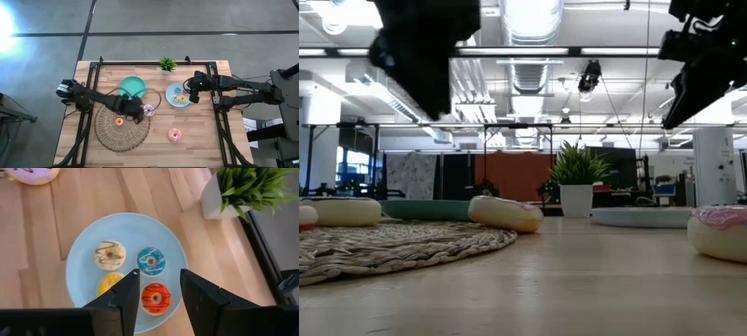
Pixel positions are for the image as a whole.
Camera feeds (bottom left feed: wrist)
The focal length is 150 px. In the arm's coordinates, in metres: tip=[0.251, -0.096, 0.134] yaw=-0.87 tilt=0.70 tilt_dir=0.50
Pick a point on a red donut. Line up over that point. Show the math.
Red donut: pixel (155, 297)
Going straight down, the gripper lands at: (139, 291)
Gap right in the image ≈ 0.022 m
Gap up in the image ≈ -0.009 m
Image right, in the arm's axes = (cos(yaw), sin(yaw)) = (cos(-0.87), sin(-0.87)) = (0.645, -0.764)
Image up, in the arm's axes = (-sin(yaw), cos(yaw)) = (0.764, 0.645)
Move = gap right × image right + gap up × image up = 0.022 × (0.645, -0.764) + (-0.009) × (0.764, 0.645) = (0.007, -0.023) m
Target = tip + move = (0.251, -0.096) + (0.007, -0.023) = (0.258, -0.119) m
Length of the move = √(0.007² + (-0.023)²) = 0.024 m
Lined up to begin with (within 0.02 m)? 0.024 ≥ 0.02, so no
